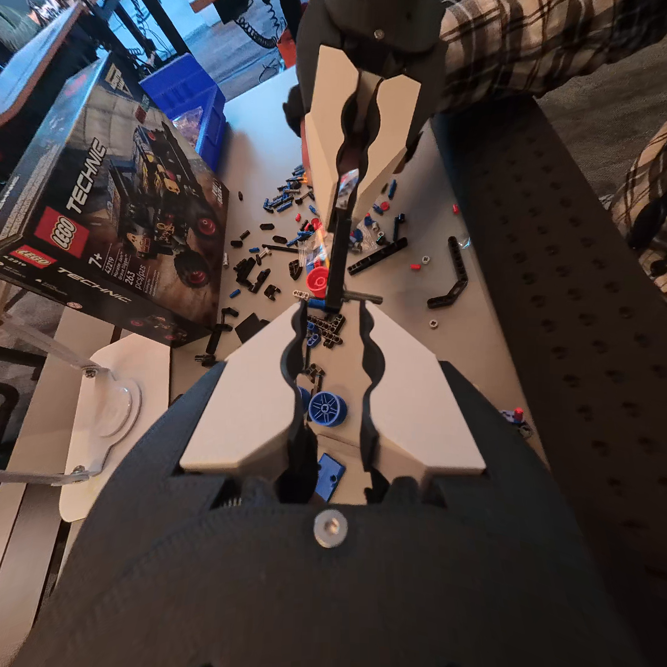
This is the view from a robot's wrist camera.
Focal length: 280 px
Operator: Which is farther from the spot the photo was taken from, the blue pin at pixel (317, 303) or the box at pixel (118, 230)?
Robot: box
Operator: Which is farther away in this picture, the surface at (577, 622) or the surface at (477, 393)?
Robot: surface at (477, 393)
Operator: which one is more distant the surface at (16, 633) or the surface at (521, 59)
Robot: surface at (16, 633)
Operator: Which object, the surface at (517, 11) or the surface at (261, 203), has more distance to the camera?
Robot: surface at (261, 203)
